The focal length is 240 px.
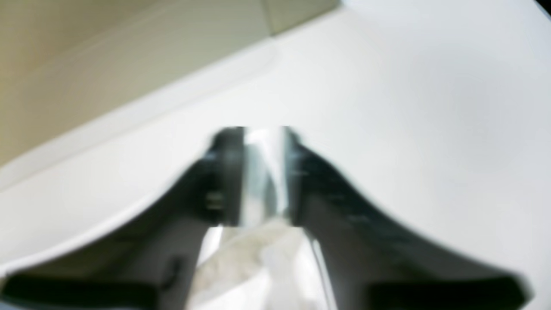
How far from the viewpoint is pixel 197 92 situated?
35.7 centimetres

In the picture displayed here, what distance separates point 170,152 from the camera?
0.32 metres

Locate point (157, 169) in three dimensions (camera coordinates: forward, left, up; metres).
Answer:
(0.308, 0.154, -0.019)

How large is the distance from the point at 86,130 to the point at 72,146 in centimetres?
3.3

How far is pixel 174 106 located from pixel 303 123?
205mm

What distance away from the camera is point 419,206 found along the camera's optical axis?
205 millimetres

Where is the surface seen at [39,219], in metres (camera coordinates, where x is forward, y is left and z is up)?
(0.322, 0.326, -0.089)

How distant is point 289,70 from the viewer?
0.33m

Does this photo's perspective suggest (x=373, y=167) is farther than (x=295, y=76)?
No

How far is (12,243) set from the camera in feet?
1.02

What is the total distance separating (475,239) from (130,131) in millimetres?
428

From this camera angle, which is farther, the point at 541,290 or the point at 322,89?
the point at 322,89

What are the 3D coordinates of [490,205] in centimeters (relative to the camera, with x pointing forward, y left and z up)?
(19.1, -17.7, -4.1)

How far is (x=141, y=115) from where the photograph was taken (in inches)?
14.42

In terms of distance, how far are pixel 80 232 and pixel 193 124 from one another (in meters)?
0.19

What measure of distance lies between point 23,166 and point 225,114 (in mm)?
377

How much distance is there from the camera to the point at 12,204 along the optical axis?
0.36m

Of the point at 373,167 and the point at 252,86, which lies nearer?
the point at 373,167

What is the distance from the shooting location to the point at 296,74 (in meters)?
0.32

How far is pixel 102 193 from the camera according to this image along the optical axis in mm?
313
